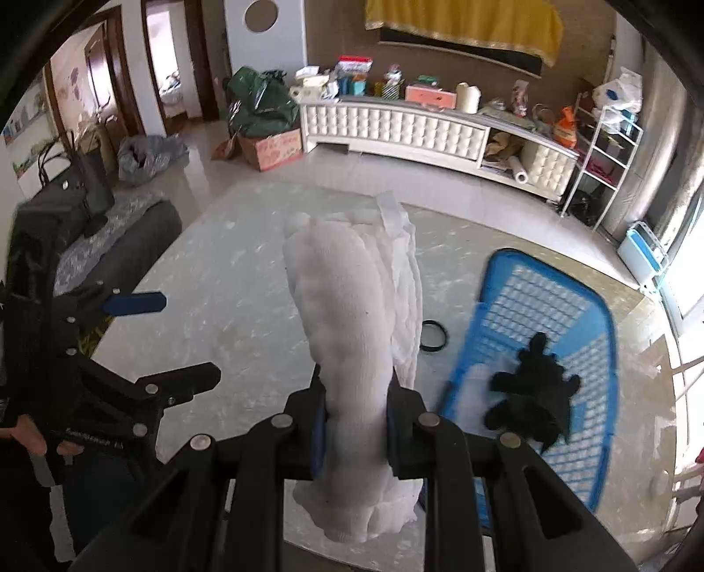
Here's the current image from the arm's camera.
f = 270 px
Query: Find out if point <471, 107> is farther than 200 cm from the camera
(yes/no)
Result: no
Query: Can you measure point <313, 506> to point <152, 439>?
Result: approx. 7.4 cm
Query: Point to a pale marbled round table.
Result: <247, 281>
